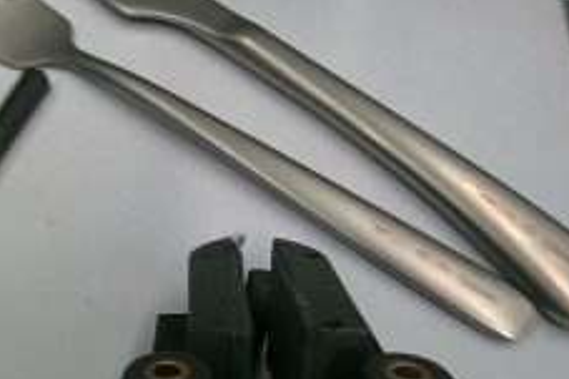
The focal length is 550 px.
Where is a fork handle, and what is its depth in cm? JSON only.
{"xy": [437, 269], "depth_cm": 12.0}
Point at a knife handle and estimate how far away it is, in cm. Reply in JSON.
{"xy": [535, 249], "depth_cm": 11.7}
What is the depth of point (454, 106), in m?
0.143
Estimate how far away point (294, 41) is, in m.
0.153
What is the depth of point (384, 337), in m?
0.116
